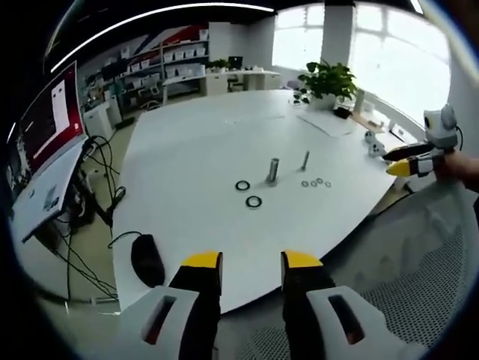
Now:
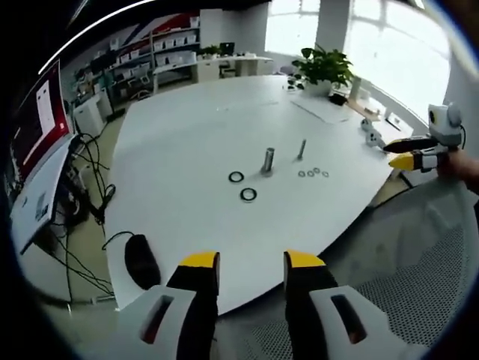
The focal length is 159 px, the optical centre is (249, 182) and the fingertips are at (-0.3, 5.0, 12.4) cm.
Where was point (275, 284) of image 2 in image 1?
[275, 286]
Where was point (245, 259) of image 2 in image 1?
[248, 262]
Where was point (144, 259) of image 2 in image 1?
[150, 257]
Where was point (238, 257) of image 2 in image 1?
[241, 260]
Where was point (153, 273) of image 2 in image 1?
[158, 272]
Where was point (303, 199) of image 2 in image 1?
[306, 207]
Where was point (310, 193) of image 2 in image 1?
[312, 202]
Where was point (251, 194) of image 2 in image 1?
[256, 201]
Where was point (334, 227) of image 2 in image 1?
[337, 235]
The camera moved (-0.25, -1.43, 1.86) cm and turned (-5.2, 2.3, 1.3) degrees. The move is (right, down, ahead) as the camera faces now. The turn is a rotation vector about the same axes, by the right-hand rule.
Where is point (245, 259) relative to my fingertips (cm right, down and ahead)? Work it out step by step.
Match in image 1: (248, 262)
Lens distortion: small
With the camera's turn undone = (248, 262) rotated by (5.2, -2.3, -1.3) degrees = (243, 245)
Disparity in y = 245 - 259 = -14 px
Pixels from centre = 245 - 182 = 63 px
Depth = (focal length * move down - pixels from centre * move ahead) / disparity = (159 * (-1.43) - 63 * 1.86) / (-14) = (-227.37 - 117.18) / (-14) = -344.55 / (-14) = 24.6 cm
Right of the camera: about -0.5 cm
Down from the camera: about 13.0 cm
From the fingertips = (right, down, depth) - fingertips = (-0.5, 13.0, 24.6) - (-0.3, 5.0, 12.4) = (-0.2, 8.0, 12.2) cm
Is that point where the fingertips would close? no
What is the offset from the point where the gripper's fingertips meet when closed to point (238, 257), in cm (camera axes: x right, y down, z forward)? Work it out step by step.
Match in image 1: (241, 260)
Lens distortion: small
With the camera's turn undone = (241, 260) rotated by (5.2, -2.3, -1.3) degrees = (237, 243)
Disparity in y = 243 - 257 = -14 px
Pixels from centre = 243 - 182 = 61 px
Depth = (focal length * move down - pixels from centre * move ahead) / disparity = (159 * (-1.43) - 61 * 1.86) / (-14) = (-227.37 - 113.46) / (-14) = -340.83 / (-14) = 24.3 cm
Right of the camera: about -1.8 cm
Down from the camera: about 12.4 cm
From the fingertips = (right, down, depth) - fingertips = (-1.8, 12.4, 24.3) - (-0.3, 5.0, 12.4) = (-1.5, 7.4, 11.9) cm
Is that point where the fingertips would close? no
